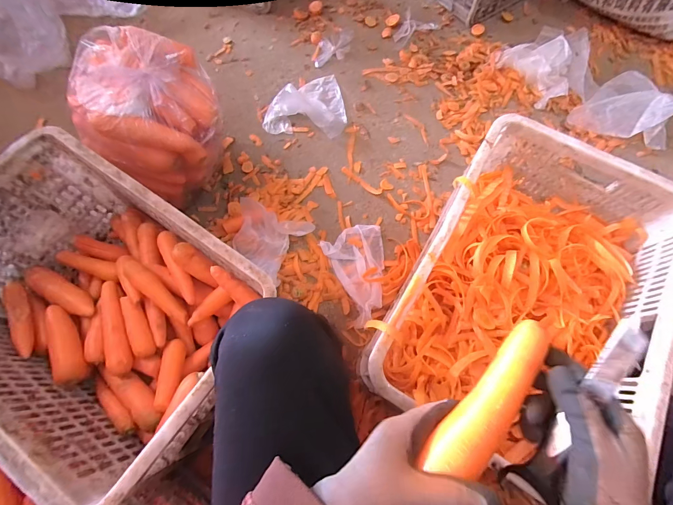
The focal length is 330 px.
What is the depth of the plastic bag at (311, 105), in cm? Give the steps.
Edge pixels: (262, 120), (347, 120)
Real span ≈ 23.0 cm
Span in the image = 347 - 262 = 85 px
Depth = focal length · real span / span in the image = 330 · 23.0 / 85 = 89.3 cm
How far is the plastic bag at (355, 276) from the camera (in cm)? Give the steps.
Edge pixels: (345, 228), (380, 308)
Real span ≈ 19.1 cm
Span in the image = √((380 - 345)² + (308 - 228)²) = 87 px
Depth = focal length · real span / span in the image = 330 · 19.1 / 87 = 72.4 cm
